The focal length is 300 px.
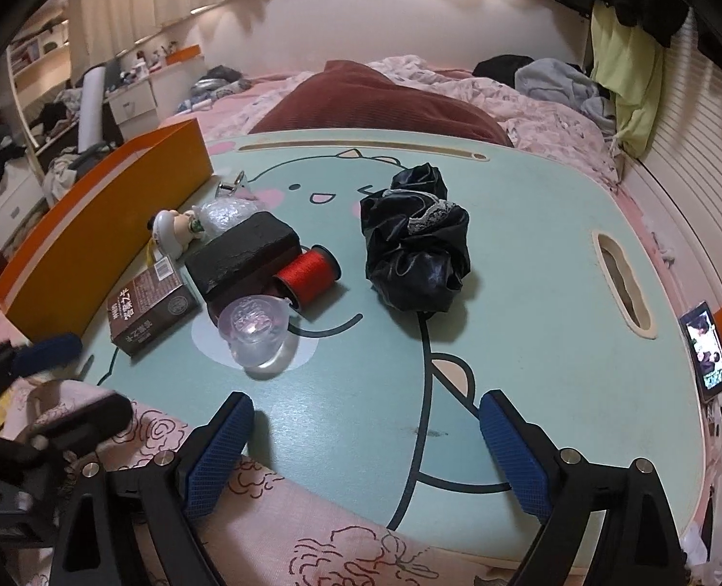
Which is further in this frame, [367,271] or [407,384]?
[367,271]

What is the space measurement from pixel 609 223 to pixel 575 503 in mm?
259

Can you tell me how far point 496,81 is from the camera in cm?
76.9

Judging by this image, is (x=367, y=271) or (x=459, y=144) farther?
(x=459, y=144)

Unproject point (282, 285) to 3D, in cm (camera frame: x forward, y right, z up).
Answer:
(14.0, -3.8, 0.4)

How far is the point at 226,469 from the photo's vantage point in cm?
7.7

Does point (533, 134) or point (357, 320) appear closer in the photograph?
point (357, 320)

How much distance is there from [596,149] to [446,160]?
0.76 metres

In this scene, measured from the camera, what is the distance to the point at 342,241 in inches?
7.12

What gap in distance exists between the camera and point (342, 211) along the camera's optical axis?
0.661ft

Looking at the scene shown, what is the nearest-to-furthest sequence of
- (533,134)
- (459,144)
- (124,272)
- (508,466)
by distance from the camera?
(508,466) → (124,272) → (459,144) → (533,134)

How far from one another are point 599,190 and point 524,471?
31.7 cm

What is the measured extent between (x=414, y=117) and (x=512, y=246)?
0.22 m

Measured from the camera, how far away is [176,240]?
6.69 inches

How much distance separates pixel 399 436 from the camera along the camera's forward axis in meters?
0.11

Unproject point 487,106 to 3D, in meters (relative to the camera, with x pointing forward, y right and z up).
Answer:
(0.646, 0.340, 0.518)

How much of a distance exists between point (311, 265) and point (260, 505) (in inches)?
4.16

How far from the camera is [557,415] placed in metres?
0.10

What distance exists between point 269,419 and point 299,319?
52mm

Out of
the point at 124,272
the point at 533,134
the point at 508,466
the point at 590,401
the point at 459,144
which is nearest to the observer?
the point at 508,466

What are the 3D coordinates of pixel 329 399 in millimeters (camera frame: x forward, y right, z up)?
(118, -13, -44)

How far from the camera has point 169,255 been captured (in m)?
0.16

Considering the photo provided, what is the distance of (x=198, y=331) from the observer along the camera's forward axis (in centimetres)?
14.3
